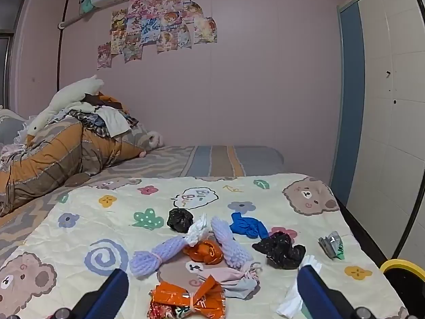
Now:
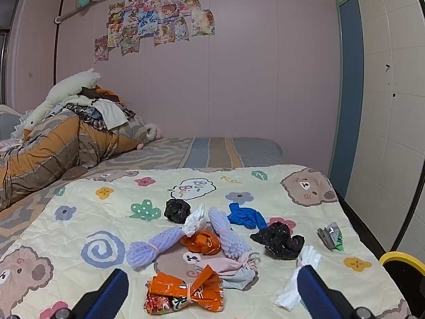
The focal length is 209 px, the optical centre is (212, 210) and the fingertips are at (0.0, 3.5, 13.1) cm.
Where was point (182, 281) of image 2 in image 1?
[185, 290]
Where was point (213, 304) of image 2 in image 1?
[215, 313]
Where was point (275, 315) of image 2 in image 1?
out of view
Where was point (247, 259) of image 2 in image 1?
[249, 268]
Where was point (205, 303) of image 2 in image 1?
[207, 312]
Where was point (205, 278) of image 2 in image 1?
[208, 288]
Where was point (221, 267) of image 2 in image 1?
[223, 277]
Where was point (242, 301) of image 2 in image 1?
[244, 310]
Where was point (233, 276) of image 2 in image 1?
[235, 285]
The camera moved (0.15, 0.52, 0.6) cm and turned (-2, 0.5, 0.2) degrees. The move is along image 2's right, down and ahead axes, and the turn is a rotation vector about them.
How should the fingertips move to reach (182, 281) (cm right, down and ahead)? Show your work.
Same point in image 1: (185, 290)
Lens distortion: small
Corrected for the turn = (185, 290) rotated by (2, -0.5, -0.2) degrees = (184, 282)
Parallax in x = 184 − 182 = 2 px, too small to triangulate
Estimated depth ≈ 30.2 cm
Right of the camera ≈ -4.4 cm
Down from the camera ≈ 10.6 cm
Offset = (right, down, depth) − fingertips = (-4.4, 10.6, 30.2) − (0.0, 3.5, 13.1) = (-4.4, 7.1, 17.1) cm
Between the fingers? no
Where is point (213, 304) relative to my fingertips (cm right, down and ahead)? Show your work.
Same point in image 1: (215, 313)
Lens distortion: too large to triangulate
Estimated depth ≈ 27.8 cm
Right of the camera ≈ 0.2 cm
Down from the camera ≈ 13.3 cm
Offset = (right, down, depth) − fingertips = (0.2, 13.3, 27.8) − (0.0, 3.5, 13.1) = (0.2, 9.8, 14.7) cm
Between the fingers? no
